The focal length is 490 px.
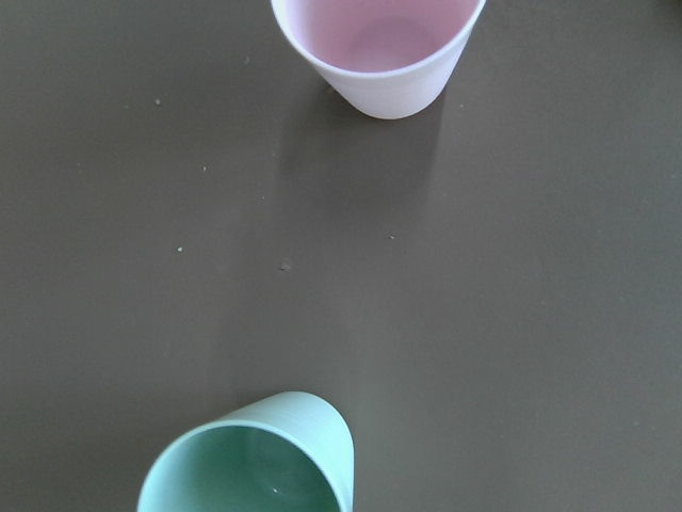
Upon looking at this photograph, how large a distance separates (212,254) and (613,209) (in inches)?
7.78

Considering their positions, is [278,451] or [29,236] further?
[29,236]

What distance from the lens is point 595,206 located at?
229 mm

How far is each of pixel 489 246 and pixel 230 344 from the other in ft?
0.459

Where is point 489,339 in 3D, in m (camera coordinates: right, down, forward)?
(0.070, 0.041, 0.235)

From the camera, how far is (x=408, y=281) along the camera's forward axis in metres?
0.243

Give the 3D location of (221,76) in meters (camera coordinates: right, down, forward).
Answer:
(-0.064, -0.095, 0.262)

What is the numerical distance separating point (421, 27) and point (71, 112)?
0.645 feet

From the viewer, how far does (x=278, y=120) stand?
0.840 feet

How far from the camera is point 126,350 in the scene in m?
0.266

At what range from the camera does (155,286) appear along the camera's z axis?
265mm

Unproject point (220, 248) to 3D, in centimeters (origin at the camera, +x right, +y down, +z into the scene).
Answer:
(-6.4, -0.3, 25.9)

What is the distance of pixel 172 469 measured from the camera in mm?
183

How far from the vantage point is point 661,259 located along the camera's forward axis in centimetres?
22.4

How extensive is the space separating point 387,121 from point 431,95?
0.030 meters

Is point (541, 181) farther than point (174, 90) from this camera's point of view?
No

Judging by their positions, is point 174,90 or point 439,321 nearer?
point 439,321

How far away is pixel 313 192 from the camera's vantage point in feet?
0.827

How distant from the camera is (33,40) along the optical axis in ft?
0.926

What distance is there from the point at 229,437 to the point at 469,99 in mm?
200

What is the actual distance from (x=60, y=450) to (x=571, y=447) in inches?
10.48
